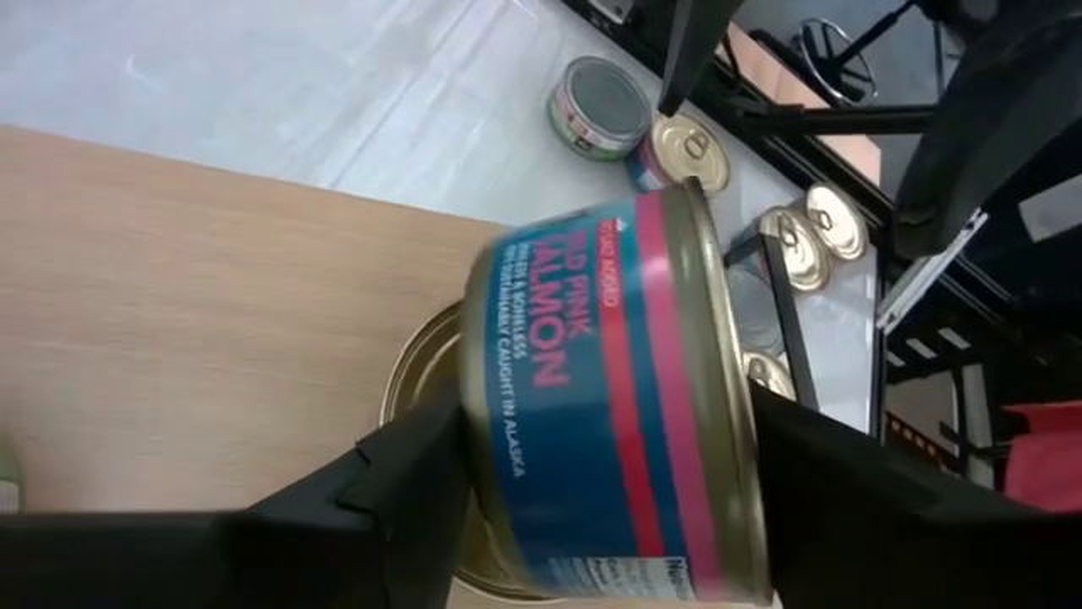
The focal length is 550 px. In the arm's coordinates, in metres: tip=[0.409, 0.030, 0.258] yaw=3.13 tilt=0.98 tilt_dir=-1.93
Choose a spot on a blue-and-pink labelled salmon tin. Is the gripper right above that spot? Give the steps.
Blue-and-pink labelled salmon tin: pixel (609, 340)
Spot straight below the gripper: (597, 405)
Error right in the picture ≈ -0.014 m (as if seen from straight overhead; perspective puts the point's pixel right of the landing spot)
Error up in the picture ≈ -0.001 m
Picture right, in the arm's axes = (cos(yaw), sin(yaw)) = (cos(3.13), sin(3.13)) = (-1.000, 0.012)
Picture up, in the arm's axes = (-sin(yaw), cos(yaw)) = (-0.012, -1.000)
Move = error right × picture right + error up × picture up = -0.014 × (-1.000, 0.012) + (-0.001) × (-0.012, -1.000) = (0.014, 0.001) m
Goal = tip + move = (0.409, 0.030) + (0.014, 0.001) = (0.423, 0.031) m
Length of the move = √(0.014² + 0.001²) = 0.014 m
Lined up (within 0.02 m)? 0.014 < 0.02, so yes
